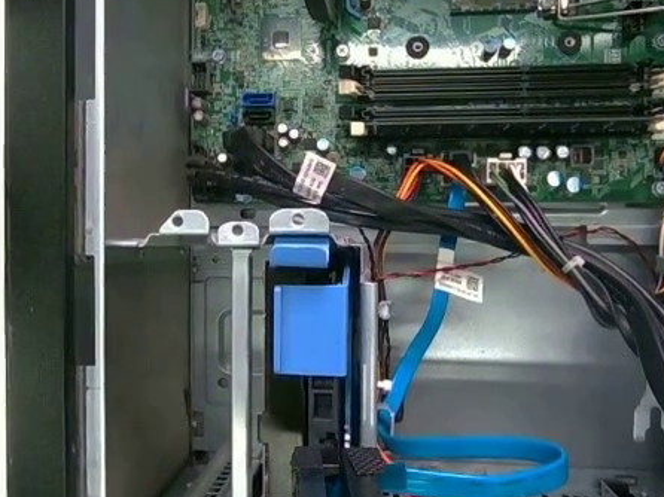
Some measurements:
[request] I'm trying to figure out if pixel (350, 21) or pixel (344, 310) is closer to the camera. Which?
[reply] pixel (344, 310)
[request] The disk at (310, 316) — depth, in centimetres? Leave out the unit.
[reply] 17.3
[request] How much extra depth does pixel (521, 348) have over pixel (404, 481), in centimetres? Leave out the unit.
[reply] 16.6
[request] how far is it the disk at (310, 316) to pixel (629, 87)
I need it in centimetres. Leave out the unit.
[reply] 21.7
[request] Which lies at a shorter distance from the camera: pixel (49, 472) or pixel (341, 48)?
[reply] pixel (49, 472)
